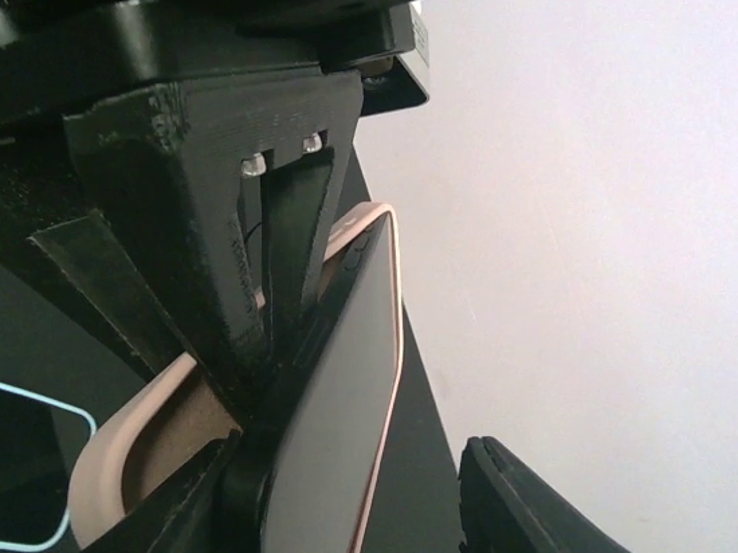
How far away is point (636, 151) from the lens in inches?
19.76

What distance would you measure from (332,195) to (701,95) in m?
0.49

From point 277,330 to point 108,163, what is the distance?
5.5 cm

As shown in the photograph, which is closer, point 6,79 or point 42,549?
point 6,79

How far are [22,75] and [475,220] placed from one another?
1.814 ft

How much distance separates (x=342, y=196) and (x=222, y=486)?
545mm

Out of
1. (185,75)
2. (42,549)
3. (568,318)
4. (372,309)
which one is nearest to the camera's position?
(185,75)

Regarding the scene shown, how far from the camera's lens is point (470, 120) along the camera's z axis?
582 mm

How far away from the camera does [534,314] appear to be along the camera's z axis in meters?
0.57

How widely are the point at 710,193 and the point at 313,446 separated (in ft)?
1.65

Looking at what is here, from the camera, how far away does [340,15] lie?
8.6 cm

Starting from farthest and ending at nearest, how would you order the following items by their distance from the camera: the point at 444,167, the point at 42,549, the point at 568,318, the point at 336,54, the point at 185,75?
the point at 444,167 → the point at 568,318 → the point at 42,549 → the point at 336,54 → the point at 185,75

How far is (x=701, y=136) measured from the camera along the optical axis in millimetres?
474

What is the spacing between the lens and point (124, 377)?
329mm

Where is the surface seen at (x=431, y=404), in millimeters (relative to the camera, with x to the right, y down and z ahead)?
(73, 151, 623)

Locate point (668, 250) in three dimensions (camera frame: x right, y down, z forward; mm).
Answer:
(275, -24, 496)

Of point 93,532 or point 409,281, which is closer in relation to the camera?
point 93,532

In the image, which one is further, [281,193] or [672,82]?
[672,82]

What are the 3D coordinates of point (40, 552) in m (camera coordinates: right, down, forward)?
(-0.174, 0.147, 0.265)

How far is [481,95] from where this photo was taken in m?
0.57

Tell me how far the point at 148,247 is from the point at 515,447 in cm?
58.6

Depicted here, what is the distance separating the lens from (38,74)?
61 mm

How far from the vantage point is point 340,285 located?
131mm
